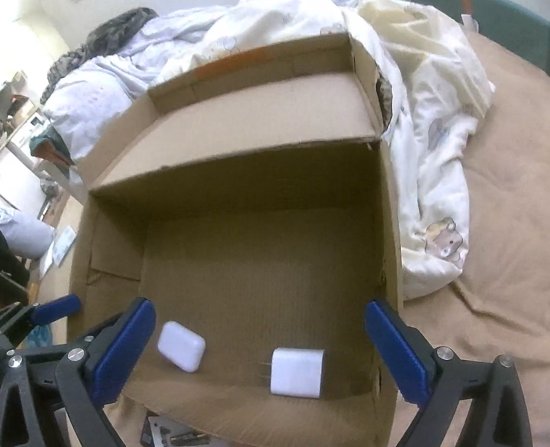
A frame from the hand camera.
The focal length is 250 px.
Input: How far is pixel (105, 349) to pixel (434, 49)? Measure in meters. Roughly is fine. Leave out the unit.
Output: 0.44
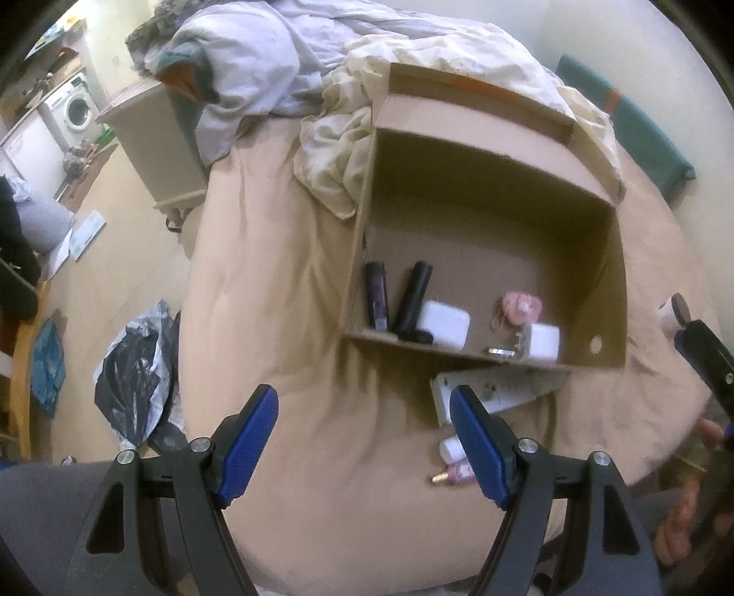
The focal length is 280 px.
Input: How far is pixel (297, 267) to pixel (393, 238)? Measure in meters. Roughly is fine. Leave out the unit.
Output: 0.11
